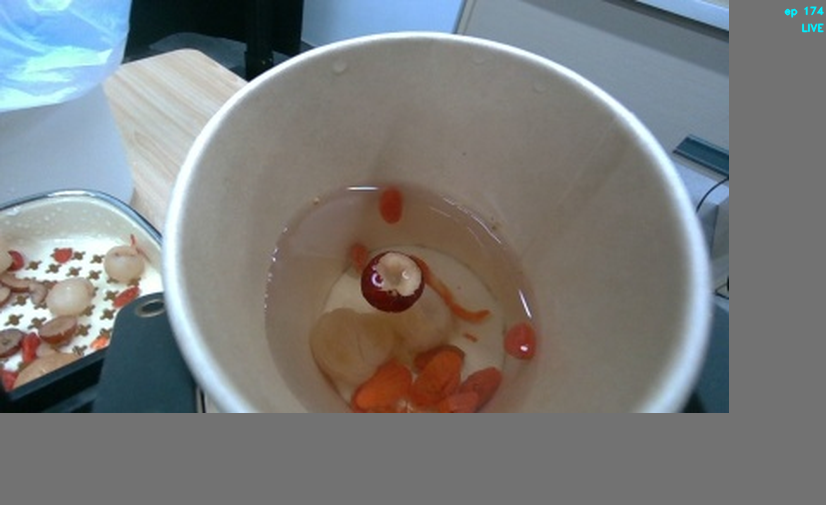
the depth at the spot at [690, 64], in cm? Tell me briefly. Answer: 99.2 centimeters or so.
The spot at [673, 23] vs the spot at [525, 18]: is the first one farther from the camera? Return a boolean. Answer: False
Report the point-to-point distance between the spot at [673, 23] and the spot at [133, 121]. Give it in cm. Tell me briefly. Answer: ~126.6 centimeters
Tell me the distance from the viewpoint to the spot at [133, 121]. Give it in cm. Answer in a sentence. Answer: That's 46.2 centimeters.
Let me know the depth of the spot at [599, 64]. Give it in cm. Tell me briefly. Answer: Depth: 111.8 centimeters.
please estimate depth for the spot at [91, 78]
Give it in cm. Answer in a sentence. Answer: I'd estimate 22.5 centimeters.
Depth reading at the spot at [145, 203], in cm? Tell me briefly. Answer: About 37.6 centimeters.
